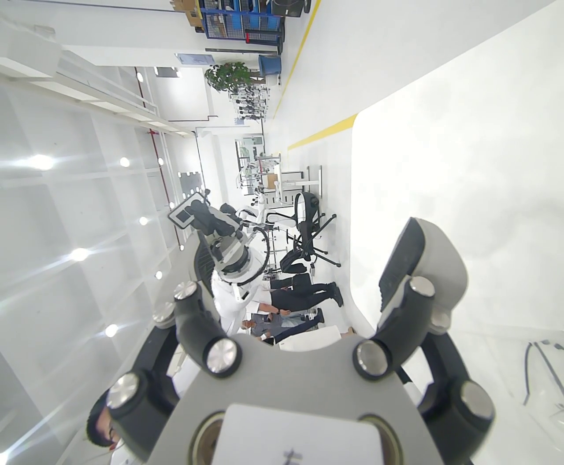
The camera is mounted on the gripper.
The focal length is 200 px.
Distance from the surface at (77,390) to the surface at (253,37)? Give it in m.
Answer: Approximately 7.116 metres.
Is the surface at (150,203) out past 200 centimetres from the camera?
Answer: Yep
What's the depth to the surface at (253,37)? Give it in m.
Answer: The surface at (253,37) sits about 4.052 metres away.
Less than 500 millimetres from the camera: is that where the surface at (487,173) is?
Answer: Yep
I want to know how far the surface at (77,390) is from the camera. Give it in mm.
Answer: I'd estimate 3150 millimetres.
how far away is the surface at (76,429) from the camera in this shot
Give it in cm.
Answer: Its depth is about 302.0 centimetres.
